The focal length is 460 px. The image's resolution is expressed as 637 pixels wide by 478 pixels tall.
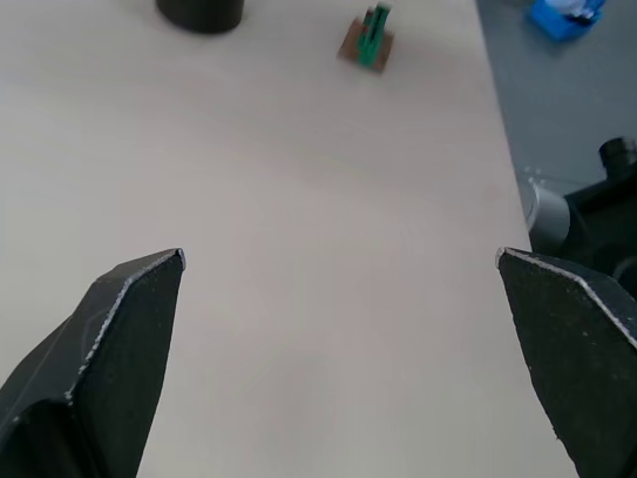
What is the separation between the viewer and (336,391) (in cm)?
17.2

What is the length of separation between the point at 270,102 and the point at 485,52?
0.163 m

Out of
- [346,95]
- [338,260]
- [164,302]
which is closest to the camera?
[164,302]

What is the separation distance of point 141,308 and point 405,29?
0.277 metres

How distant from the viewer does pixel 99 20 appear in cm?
23.2

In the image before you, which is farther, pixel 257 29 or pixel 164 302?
pixel 257 29

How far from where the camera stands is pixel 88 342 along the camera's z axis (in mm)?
63

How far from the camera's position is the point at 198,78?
23.0cm

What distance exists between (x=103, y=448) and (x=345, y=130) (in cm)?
19.9

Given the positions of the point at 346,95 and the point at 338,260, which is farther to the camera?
the point at 346,95

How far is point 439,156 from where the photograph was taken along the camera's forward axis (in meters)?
0.247

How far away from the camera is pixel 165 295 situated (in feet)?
0.291

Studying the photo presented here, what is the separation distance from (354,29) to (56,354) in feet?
0.858

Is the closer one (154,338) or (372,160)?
(154,338)

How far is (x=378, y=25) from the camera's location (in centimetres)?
26.4

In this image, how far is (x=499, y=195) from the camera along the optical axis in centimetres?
24.4

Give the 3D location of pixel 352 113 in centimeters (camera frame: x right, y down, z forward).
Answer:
(1.8, -6.7, 24.6)

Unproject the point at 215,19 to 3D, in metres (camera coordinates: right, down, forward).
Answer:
(-0.055, -0.116, 0.239)

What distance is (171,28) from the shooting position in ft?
0.797

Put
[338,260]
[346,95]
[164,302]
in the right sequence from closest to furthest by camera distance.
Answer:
[164,302] → [338,260] → [346,95]

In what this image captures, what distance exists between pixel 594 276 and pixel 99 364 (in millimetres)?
78

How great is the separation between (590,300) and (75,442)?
0.078 metres

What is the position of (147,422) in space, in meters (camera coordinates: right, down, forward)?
(-0.030, 0.032, 0.079)
